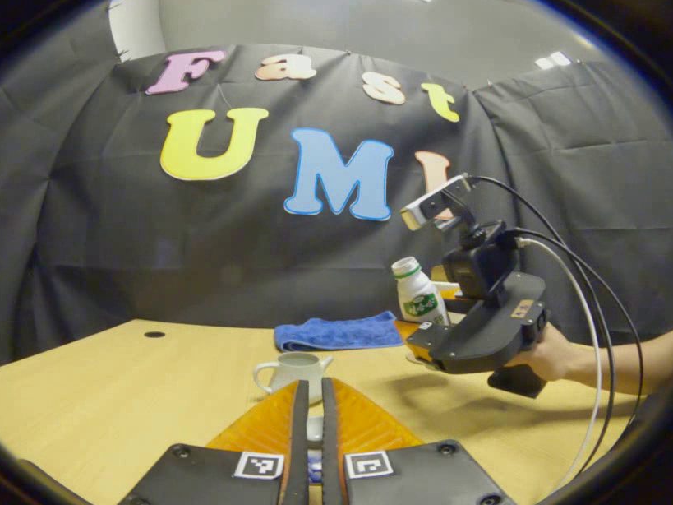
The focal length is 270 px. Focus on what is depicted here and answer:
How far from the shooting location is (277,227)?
0.772m

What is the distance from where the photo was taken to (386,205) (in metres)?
0.872

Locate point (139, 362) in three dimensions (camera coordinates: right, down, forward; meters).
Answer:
(-0.370, 0.232, 0.357)

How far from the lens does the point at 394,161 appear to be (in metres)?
0.893

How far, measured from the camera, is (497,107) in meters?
0.981

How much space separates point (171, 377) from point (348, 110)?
1046mm

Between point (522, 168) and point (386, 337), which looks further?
point (522, 168)

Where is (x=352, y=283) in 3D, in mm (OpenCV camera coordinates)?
(49, 109, 829)

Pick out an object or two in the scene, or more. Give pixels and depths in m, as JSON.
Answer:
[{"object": "teapot", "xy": [294, 372], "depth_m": 0.302}]

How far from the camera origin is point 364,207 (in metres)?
0.850

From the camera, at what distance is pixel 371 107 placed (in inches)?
35.06

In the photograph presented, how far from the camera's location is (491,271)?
226 mm

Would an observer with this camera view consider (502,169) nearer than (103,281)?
No

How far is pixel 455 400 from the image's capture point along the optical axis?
307 mm

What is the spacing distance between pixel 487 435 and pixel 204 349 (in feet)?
1.871

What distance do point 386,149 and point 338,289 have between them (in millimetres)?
583

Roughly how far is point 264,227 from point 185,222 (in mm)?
241
